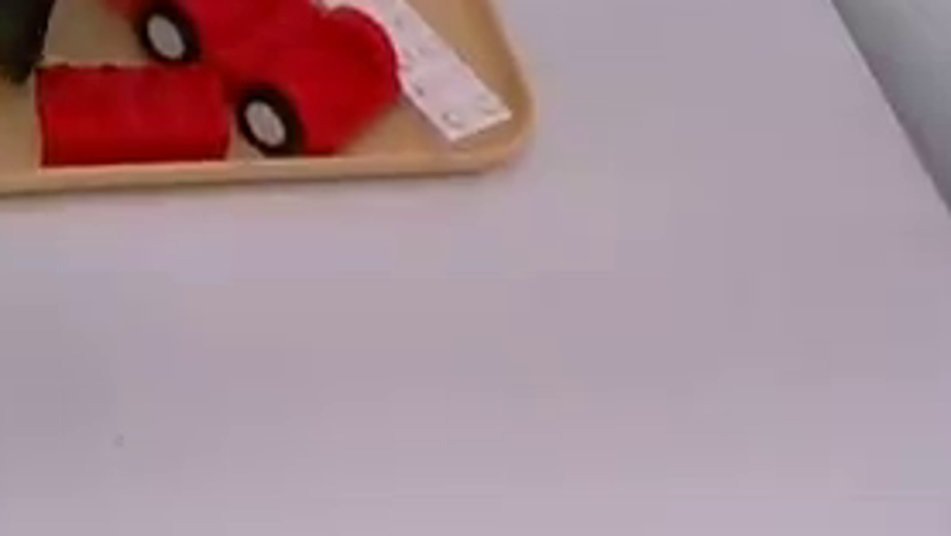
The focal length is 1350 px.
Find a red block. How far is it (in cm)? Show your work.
Pixel: (104, 111)
Opposite edges: (39, 116), (228, 116)
Apparent size = 228 - 39 = 189 px
Physical size: about 6.4 cm
Depth = focal length * physical size / apparent size = 1350 * 6.4 / 189 = 45.7 cm
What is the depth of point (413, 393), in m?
0.445
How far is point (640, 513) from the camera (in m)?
0.438
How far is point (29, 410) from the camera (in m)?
0.413
